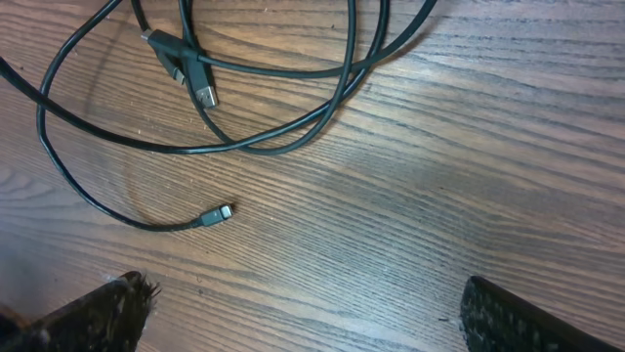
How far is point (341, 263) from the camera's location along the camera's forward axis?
8.05 inches

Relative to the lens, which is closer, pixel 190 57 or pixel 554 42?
pixel 554 42

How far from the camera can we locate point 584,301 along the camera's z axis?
0.157 m

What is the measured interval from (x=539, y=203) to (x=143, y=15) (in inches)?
10.82

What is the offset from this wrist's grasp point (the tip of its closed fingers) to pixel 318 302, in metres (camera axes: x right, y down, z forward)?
(0.007, 0.053, 0.122)

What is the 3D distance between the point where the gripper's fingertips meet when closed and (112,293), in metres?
0.052

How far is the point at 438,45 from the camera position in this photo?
0.524ft

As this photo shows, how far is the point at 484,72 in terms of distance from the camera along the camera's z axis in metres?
0.154

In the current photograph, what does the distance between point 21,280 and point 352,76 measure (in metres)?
0.440

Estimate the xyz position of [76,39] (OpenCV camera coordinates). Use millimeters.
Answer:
(-181, -105, 243)

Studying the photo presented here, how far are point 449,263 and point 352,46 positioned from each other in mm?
132

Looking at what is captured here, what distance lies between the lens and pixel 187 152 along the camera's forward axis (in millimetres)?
220

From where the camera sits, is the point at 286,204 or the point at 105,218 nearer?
the point at 286,204

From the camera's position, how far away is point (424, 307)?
189 mm

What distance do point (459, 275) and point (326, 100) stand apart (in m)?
0.125

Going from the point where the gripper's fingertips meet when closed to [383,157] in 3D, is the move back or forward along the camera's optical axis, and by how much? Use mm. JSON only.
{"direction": "forward", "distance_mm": 87}

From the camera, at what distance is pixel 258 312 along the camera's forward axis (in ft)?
0.783

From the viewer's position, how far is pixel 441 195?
0.568ft

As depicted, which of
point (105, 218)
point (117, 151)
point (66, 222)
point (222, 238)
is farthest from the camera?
point (66, 222)

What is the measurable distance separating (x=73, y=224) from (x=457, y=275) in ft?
1.111

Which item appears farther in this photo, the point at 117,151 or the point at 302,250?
the point at 117,151

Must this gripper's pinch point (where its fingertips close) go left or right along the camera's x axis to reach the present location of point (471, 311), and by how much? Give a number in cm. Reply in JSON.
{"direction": "right", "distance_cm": 4.7}

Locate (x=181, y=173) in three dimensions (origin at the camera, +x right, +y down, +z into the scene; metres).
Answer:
(-0.098, -0.001, 0.240)

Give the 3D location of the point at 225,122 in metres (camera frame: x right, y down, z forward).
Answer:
(-0.058, -0.036, 0.217)

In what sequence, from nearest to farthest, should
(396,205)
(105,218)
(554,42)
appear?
(554,42), (396,205), (105,218)

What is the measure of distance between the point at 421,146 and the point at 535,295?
0.098 metres

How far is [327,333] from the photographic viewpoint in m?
0.219
